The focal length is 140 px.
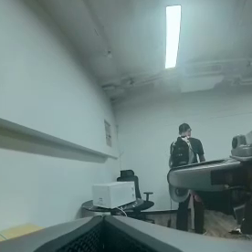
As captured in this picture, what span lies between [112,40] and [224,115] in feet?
9.371

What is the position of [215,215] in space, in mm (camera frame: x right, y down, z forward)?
(1928, 1710, 2277)

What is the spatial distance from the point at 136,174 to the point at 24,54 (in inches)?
114.69

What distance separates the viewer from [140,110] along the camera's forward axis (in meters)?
3.387

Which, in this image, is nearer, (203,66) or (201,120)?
(203,66)

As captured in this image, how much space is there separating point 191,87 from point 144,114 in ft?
4.019

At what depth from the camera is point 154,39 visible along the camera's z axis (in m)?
2.211

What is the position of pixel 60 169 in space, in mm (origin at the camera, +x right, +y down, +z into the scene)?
(-686, 451, 1294)

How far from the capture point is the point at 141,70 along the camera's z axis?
2854 mm

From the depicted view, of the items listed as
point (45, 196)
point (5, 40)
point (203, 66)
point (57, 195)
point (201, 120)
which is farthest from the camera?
point (201, 120)

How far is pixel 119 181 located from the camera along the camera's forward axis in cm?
251.7

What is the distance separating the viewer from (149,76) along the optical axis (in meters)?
2.854

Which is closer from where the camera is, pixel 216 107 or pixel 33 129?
pixel 33 129

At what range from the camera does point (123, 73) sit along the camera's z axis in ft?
9.333

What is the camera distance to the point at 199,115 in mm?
3147

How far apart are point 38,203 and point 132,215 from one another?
192.4 centimetres

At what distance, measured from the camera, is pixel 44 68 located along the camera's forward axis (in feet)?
3.781
